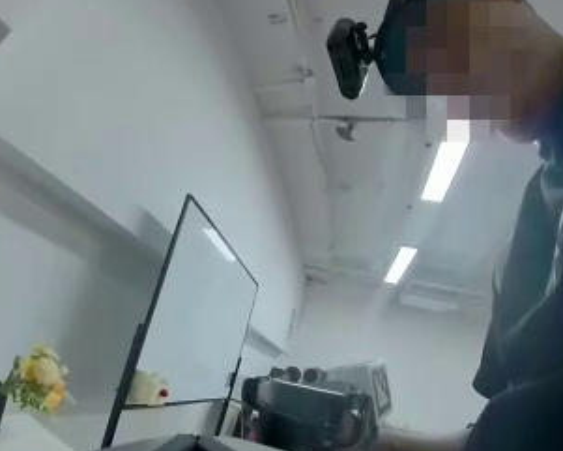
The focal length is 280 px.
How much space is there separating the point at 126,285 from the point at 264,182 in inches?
70.54

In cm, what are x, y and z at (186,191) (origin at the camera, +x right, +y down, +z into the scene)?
(-47.3, -18.6, 141.4)

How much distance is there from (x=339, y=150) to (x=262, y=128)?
862mm

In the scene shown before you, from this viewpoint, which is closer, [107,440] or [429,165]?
[107,440]

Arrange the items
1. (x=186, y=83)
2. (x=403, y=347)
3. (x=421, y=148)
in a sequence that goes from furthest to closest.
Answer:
1. (x=403, y=347)
2. (x=421, y=148)
3. (x=186, y=83)

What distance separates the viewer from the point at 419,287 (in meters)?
4.981

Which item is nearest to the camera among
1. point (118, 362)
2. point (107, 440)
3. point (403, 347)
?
point (107, 440)

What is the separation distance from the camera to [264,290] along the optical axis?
3038 millimetres

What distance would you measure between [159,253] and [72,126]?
0.659 meters

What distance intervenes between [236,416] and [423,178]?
133.79 inches

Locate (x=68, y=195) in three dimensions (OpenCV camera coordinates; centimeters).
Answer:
(-68.8, -14.0, 78.3)

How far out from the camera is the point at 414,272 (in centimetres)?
491.0

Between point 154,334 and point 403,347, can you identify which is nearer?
point 154,334

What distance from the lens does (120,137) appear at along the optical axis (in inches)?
37.49

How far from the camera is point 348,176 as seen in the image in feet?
11.092

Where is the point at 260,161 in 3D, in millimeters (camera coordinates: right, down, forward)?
(-168, -564, 2591)

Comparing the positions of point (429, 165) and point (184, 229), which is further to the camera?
point (429, 165)

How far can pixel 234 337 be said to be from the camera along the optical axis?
1.790 m

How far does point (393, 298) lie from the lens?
5286mm

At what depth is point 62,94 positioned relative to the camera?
69.3 cm

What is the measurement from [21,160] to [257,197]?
200.9cm

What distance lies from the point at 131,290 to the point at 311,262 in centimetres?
418.6

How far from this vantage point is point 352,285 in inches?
219.22
